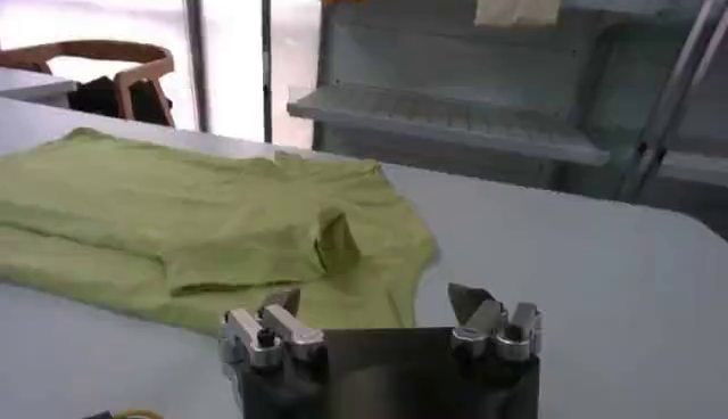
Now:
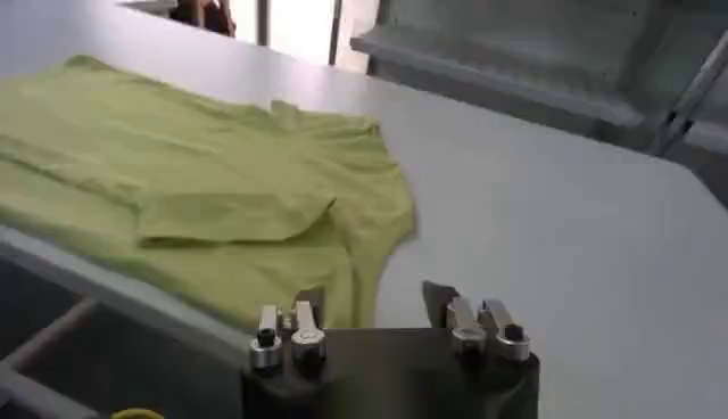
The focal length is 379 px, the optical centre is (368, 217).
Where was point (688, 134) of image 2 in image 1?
[662, 168]
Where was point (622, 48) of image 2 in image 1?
[569, 86]
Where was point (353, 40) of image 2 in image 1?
[290, 106]
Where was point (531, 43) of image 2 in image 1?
[478, 91]
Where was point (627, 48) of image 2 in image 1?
[574, 86]
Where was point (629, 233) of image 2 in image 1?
[678, 345]
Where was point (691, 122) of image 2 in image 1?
[661, 155]
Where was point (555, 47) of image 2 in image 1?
[503, 92]
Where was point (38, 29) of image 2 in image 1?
out of view
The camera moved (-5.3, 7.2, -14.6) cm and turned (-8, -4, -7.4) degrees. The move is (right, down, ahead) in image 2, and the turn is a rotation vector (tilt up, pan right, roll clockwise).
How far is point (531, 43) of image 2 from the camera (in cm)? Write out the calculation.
Same point in image 1: (478, 91)
Lens distortion: small
With the camera's turn undone = (478, 91) rotated by (8, 4, 7.4) degrees = (535, 44)
Parallax in x = 535 - 531 = 4 px, too small to triangulate
Estimated depth ≈ 137.3 cm
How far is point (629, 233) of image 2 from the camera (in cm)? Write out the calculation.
Same point in image 1: (678, 345)
Lens distortion: small
With the camera's turn undone = (678, 345) rotated by (8, 4, 7.4) degrees = (693, 335)
Parallax in y = 335 - 233 = 102 px
Pixels from centre = 335 - 217 = 118 px
Depth = (focal length × move down - pixels from centre × move ahead) / parallax = (379 × 7.2 - 118 × (-14.6)) / 102 = (2728.8 - (-1722.8)) / 102 = 4451.6 / 102 = 43.6 cm
